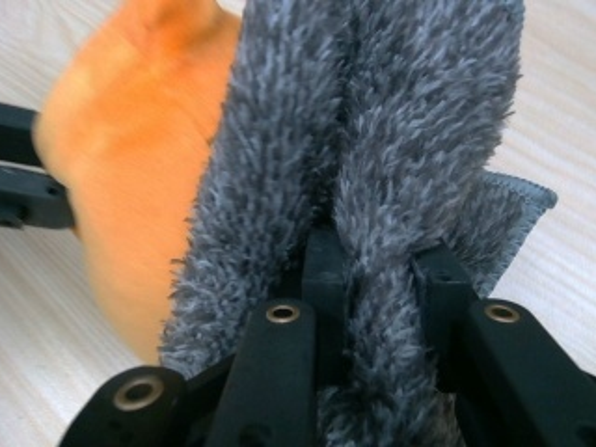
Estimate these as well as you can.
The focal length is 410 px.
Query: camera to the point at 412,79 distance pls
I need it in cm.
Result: 7.8
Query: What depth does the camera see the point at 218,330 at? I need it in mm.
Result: 96
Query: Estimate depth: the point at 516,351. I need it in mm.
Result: 59
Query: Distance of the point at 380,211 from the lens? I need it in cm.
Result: 8.4
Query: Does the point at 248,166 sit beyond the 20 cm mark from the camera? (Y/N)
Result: N
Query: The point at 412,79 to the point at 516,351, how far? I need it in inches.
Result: 2.1
